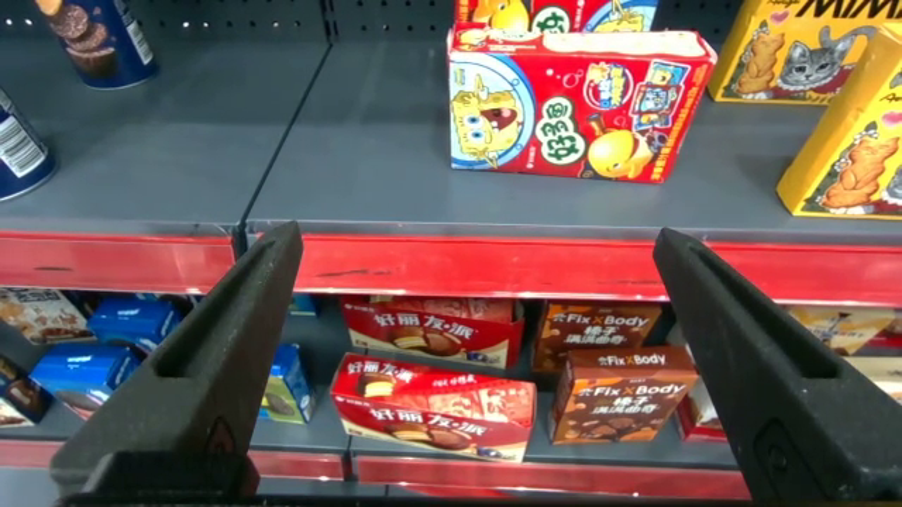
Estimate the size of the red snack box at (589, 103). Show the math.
Actual size ≈ 16.0 cm
Edge pixels: (449, 98), (694, 108)
Size in pixels = √((694 − 449)² + (108 − 98)²) = 245 px
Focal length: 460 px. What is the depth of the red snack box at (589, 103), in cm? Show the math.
Distance from the camera = focal length × actual size / size in pixels = 460 × 16.0 / 245 = 30.0 cm
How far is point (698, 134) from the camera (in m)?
0.382
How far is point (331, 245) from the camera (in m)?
0.319
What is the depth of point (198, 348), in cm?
8.2
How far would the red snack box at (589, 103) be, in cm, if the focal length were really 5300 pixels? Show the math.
Distance from the camera = focal length × actual size / size in pixels = 5300 × 16.0 / 245 = 346.1 cm
